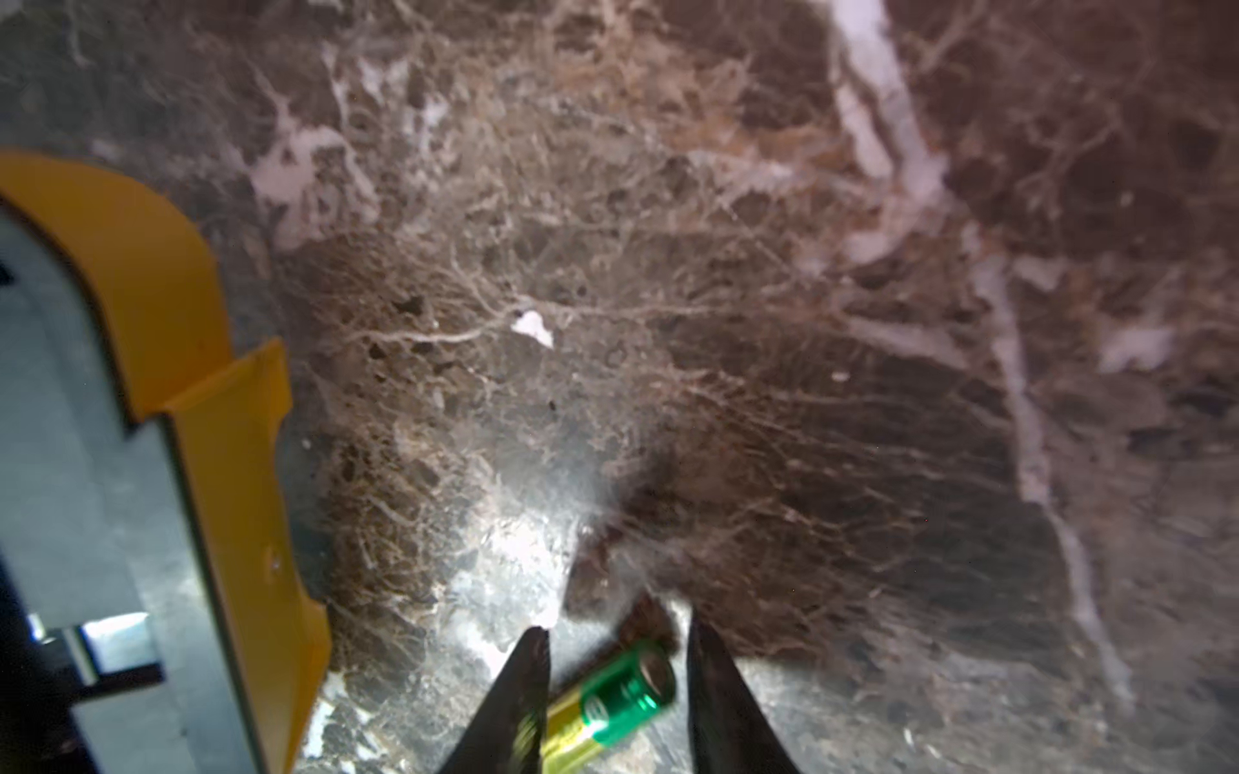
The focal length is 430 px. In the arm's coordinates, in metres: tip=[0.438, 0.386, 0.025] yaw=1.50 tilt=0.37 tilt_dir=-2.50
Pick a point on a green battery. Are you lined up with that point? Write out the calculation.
Green battery: at (626, 691)
Spot straight below the gripper: (623, 626)
Error right in the image ≈ 0.003 m
Error up in the image ≈ -0.006 m
Image right, in the arm's axes = (cos(yaw), sin(yaw)) = (cos(1.50), sin(1.50)) = (0.071, 0.997)
Image up, in the arm's axes = (-sin(yaw), cos(yaw)) = (-0.997, 0.071)
Move = error right × image right + error up × image up = 0.003 × (0.071, 0.997) + (-0.006) × (-0.997, 0.071) = (0.006, 0.003) m
Target = tip + move = (0.438, 0.386) + (0.006, 0.003) = (0.444, 0.389) m
Distance to move = √(0.006² + 0.003²) = 0.007 m
Lined up (within 0.02 m)? 0.007 < 0.02, so yes
